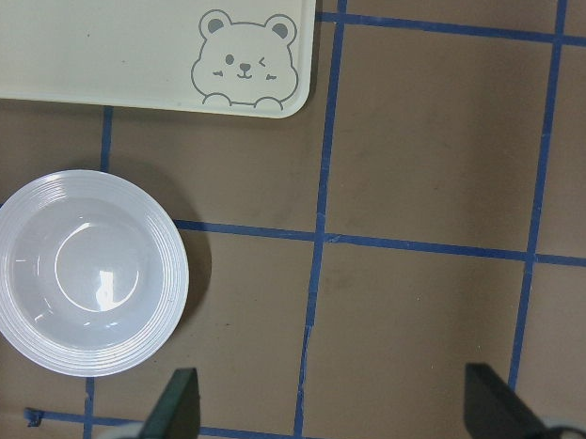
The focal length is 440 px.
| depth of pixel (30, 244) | 479 millimetres |
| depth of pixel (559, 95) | 475 millimetres |
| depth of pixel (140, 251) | 486 millimetres |
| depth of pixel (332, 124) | 482 millimetres |
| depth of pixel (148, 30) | 474 millimetres |
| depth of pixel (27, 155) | 491 millimetres |
